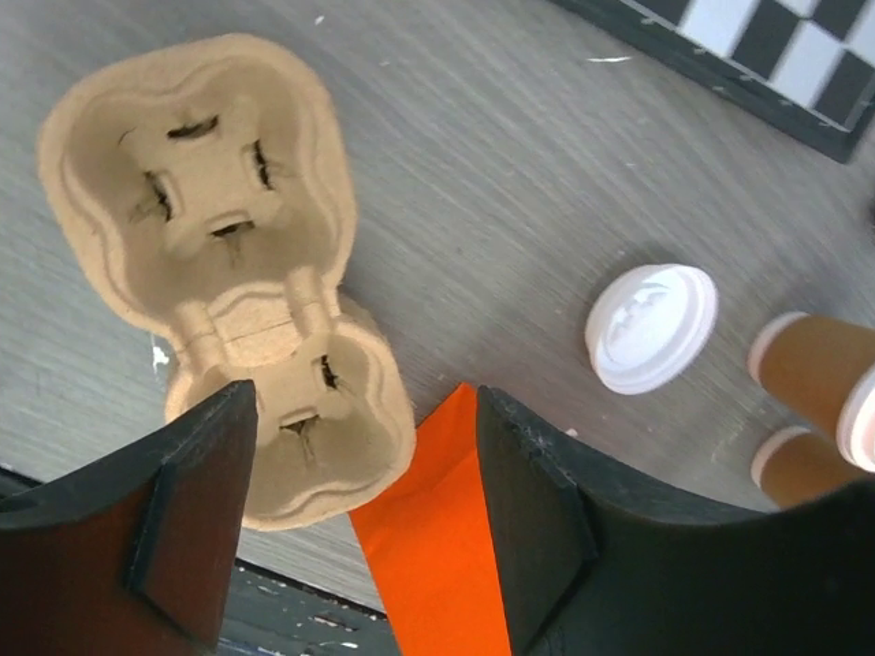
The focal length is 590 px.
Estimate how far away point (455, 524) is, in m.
0.307
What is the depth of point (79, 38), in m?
0.256
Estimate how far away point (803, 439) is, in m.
0.459
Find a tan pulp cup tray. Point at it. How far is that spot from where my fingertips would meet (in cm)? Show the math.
Where the fingertips would meet: pixel (363, 402), depth ≈ 14.9 cm
Tan pulp cup tray: pixel (231, 260), depth ≈ 25.1 cm
Ahead = object depth - fingertip depth = 25.1 - 14.9 = 10.2 cm
Right of the fingertips ≈ -5.8 cm
Down from the fingertips ≈ -4.8 cm
Straight-line distance = sqrt(ahead^2 + right^2 + down^2) = sqrt(10.2^2 + (-5.8)^2 + (-4.8)^2) = 12.7 cm
